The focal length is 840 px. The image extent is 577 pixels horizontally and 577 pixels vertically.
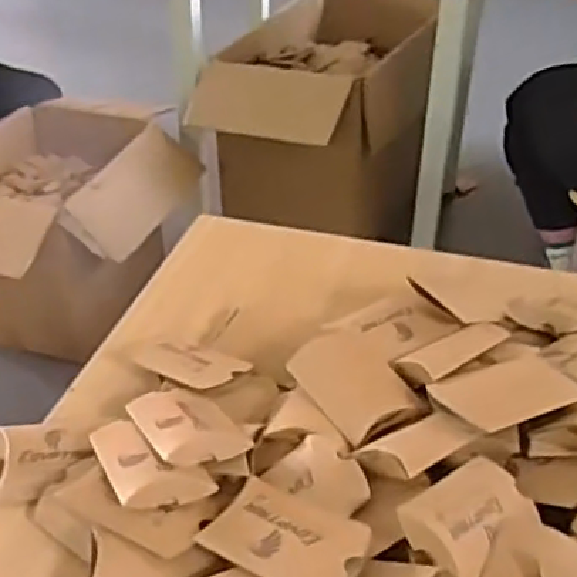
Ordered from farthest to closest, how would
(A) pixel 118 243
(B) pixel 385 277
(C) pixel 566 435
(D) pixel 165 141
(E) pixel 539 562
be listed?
1. (D) pixel 165 141
2. (A) pixel 118 243
3. (B) pixel 385 277
4. (C) pixel 566 435
5. (E) pixel 539 562

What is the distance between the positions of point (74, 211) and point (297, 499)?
3.810 ft

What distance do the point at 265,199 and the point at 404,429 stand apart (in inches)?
57.99

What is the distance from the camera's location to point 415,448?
50.1 cm

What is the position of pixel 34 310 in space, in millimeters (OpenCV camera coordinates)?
(-500, 43, 1627)

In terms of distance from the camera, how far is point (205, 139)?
6.321ft

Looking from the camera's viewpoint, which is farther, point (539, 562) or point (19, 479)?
point (19, 479)

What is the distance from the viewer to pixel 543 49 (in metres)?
2.102

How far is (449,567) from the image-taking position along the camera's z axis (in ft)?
1.449

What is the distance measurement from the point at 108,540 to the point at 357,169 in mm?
1452

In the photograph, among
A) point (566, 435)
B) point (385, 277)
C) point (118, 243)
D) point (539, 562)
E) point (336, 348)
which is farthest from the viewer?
point (118, 243)

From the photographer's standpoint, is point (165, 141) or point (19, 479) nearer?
point (19, 479)

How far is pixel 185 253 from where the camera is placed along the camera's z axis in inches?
30.02

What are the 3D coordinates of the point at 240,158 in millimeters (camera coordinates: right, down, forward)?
(-111, -299, 1943)

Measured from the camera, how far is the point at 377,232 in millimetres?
1908

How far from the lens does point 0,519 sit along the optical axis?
1.650 ft

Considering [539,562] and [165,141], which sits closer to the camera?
[539,562]

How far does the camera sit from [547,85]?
1576 millimetres

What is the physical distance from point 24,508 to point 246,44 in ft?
5.936

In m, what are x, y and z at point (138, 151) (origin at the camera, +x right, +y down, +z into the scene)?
(-0.316, -0.289, 1.763)

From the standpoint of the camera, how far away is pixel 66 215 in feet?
5.046

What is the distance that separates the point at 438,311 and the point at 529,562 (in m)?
0.204

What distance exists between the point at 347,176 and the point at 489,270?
115.5 centimetres
